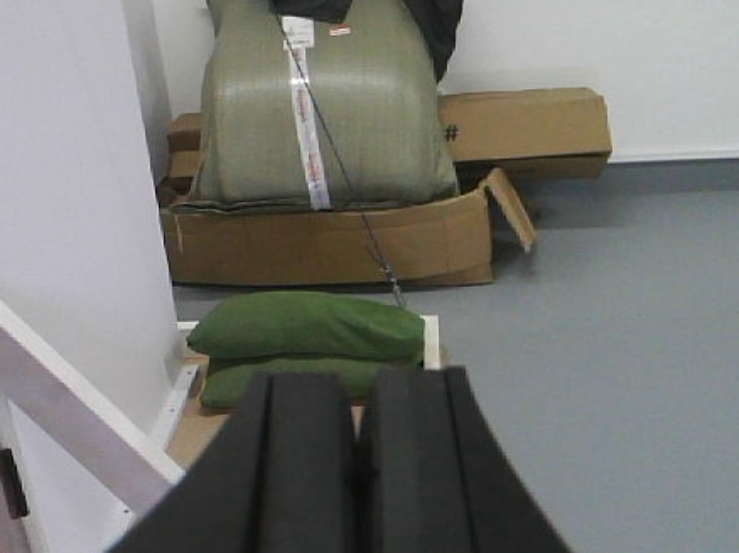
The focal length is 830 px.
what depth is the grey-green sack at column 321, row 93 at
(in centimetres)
187.1

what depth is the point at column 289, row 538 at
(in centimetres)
8.6

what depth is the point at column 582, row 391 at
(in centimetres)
163.6

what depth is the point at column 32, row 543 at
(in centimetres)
110.4

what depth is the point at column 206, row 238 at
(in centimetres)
201.3

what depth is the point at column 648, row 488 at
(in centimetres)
139.5

